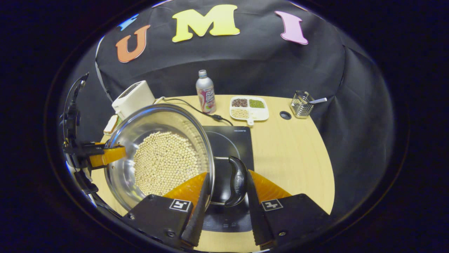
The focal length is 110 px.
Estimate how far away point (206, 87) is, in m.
0.36
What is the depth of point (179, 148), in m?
0.22
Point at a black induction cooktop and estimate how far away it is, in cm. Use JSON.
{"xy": [230, 140], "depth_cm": 31.2}
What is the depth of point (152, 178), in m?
0.18
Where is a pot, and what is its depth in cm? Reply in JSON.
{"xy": [140, 126], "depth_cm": 20.8}
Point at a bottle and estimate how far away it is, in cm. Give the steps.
Pixel: (206, 92)
Edges: (197, 93), (214, 90)
Apparent size = √((214 − 197)² + (93 − 90)²) = 17 px
Physical size ≈ 6.1 cm
Depth = focal length × physical size / apparent size = 110 × 6.1 / 17 = 39.5 cm
